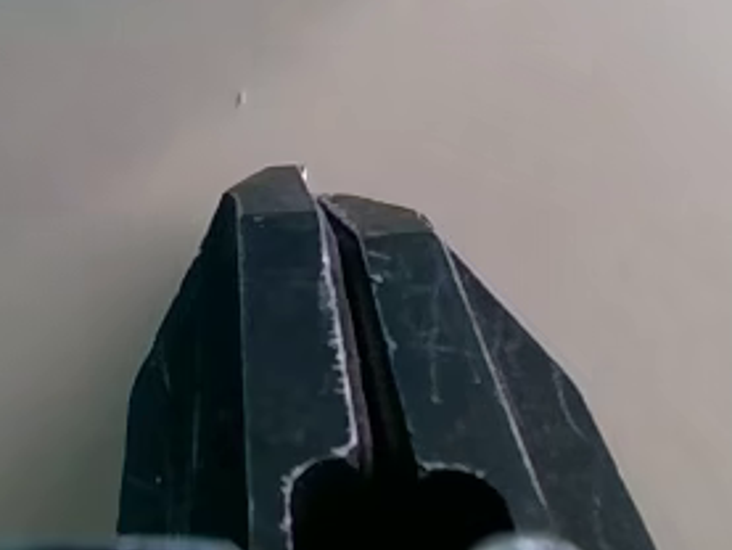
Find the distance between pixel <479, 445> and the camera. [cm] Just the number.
6.4
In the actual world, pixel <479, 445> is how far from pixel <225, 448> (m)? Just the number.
0.015
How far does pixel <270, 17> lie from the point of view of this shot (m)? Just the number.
0.138
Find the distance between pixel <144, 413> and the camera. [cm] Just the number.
6.8
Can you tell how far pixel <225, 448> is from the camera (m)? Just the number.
0.061
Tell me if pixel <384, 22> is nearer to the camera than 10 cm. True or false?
False
